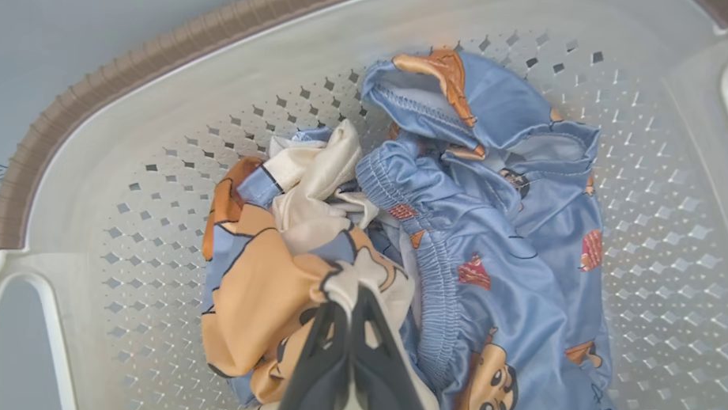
What's the distance from my viewpoint to the surface at (103, 404) in metres? Just the number.
0.149
What's the distance from my viewpoint to the surface at (139, 88) in metres? Just the number.
0.145
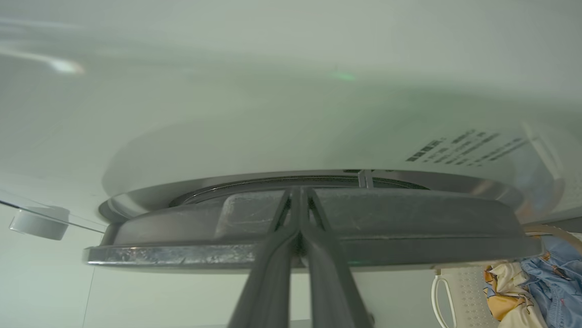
What's the distance from my viewpoint to the surface at (534, 317) in metres? Just the number.
0.348
What's the distance from my viewpoint to the surface at (519, 324) in metres? Just the number.
0.358
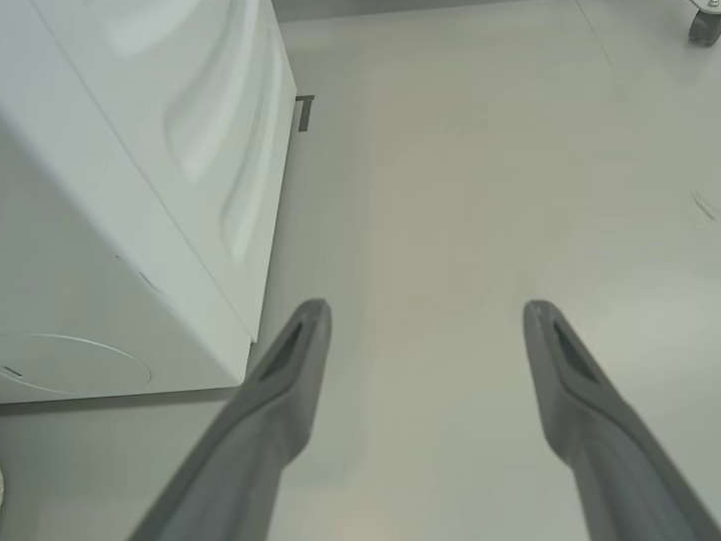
What's the distance from my viewpoint to the surface at (78, 480) in metres? Just the number.
0.412
What's the distance from my viewpoint to the surface at (523, 517) in metres? Just the number.
0.344
